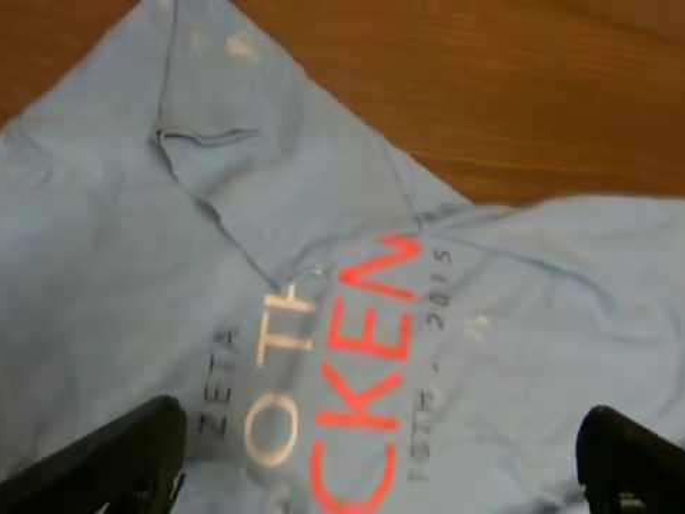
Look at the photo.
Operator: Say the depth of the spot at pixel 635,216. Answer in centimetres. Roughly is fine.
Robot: 40 centimetres from the camera.
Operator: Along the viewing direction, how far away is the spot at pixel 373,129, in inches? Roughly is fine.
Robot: The spot at pixel 373,129 sits about 13 inches away.
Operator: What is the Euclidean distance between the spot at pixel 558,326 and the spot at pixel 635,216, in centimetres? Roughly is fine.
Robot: About 14 centimetres apart.
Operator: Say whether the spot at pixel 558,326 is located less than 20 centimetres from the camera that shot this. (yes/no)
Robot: no
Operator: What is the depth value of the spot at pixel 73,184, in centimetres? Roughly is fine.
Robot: Somewhere near 25 centimetres.
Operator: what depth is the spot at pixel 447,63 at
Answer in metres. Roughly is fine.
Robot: The spot at pixel 447,63 sits about 0.35 metres away.
